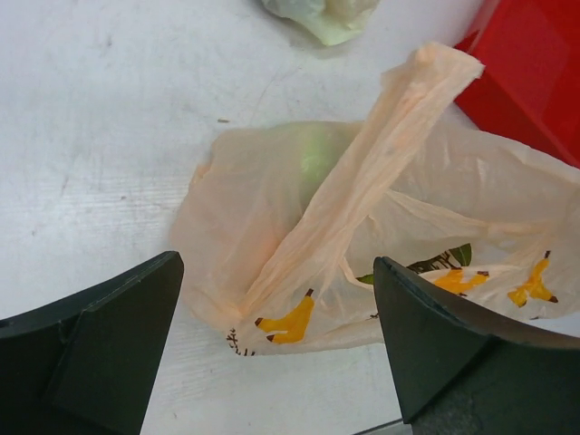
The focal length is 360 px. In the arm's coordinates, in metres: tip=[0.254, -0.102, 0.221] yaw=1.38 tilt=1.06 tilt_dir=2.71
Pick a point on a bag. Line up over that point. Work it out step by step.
Bag: pixel (335, 22)
Spot straight below the gripper: (199, 264)
Error right in the image ≈ 0.127 m
Error up in the image ≈ 0.264 m
Image right, in the arm's axes = (cos(yaw), sin(yaw)) = (cos(1.38), sin(1.38)) = (0.190, 0.982)
Image up, in the arm's axes = (-sin(yaw), cos(yaw)) = (-0.982, 0.190)
Move = error right * image right + error up * image up = 0.127 * (0.190, 0.982) + 0.264 * (-0.982, 0.190) = (-0.235, 0.175) m
Goal = tip + move = (0.254, -0.102) + (-0.235, 0.175) = (0.019, 0.073) m
Length of the move = sqrt((-0.235)^2 + 0.175^2) = 0.293 m
Lined up before the move (within 0.02 m)? 0.293 >= 0.02, so no
